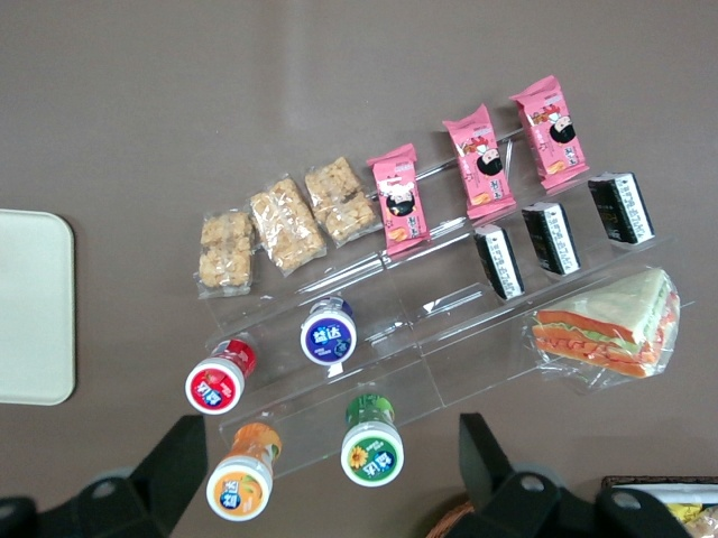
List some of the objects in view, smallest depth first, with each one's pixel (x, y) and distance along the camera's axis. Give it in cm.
wrapped sandwich: [626, 326], 35.0 cm
orange labeled bottle: [240, 487], 37.7 cm
pink snack package: [544, 114], 50.4 cm
pink snack package: [486, 185], 51.2 cm
pink snack package: [405, 225], 51.7 cm
wrapped oat snack: [340, 205], 53.3 cm
wrapped oat snack: [291, 238], 53.9 cm
wrapped oat snack: [227, 238], 54.3 cm
white plastic tray: [37, 344], 59.0 cm
clear plastic display rack: [433, 333], 60.2 cm

